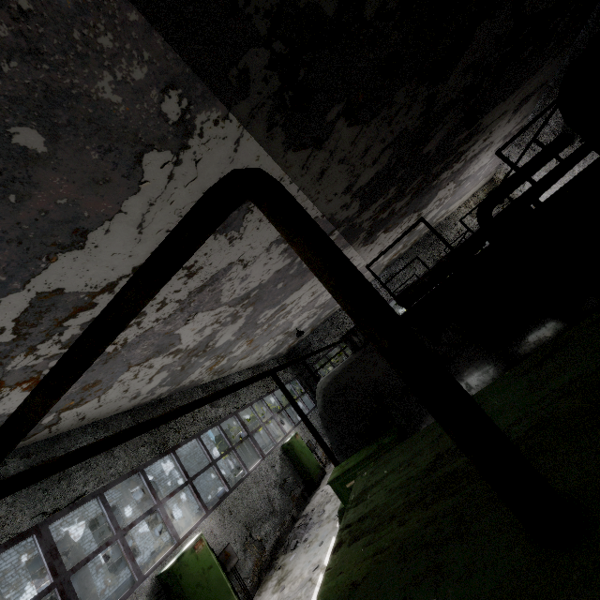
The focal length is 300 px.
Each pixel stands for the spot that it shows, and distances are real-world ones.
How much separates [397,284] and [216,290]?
15.8 m

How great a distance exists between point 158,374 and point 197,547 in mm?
4920

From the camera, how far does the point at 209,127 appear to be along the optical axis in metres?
3.71

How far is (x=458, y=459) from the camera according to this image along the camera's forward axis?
4.78ft

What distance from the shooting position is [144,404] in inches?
423

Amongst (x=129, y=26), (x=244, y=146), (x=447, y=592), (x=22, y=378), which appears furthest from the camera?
(x=22, y=378)

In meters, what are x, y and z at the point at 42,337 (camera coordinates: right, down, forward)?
(-4.10, 0.59, 4.78)

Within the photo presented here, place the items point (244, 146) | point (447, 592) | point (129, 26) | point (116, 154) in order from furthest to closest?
point (244, 146) → point (116, 154) → point (129, 26) → point (447, 592)

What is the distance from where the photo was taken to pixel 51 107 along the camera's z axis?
260 cm

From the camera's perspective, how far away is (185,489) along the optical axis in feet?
115

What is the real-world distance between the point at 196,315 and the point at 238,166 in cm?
433

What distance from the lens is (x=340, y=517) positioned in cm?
657

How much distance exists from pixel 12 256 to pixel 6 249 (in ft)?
0.40

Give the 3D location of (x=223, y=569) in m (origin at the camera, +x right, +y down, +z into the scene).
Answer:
(-2.19, 7.73, 8.60)

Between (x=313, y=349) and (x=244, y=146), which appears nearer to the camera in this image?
(x=244, y=146)

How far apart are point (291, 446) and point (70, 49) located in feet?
50.7

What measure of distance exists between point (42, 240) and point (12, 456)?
6.83 meters

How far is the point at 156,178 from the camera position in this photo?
381 centimetres

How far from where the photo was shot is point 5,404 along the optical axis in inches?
219

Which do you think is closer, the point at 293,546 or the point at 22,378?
the point at 22,378

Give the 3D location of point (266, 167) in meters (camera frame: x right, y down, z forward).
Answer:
(-0.55, -2.18, 4.94)

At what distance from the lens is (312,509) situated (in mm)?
12023

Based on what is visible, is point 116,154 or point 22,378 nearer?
point 116,154
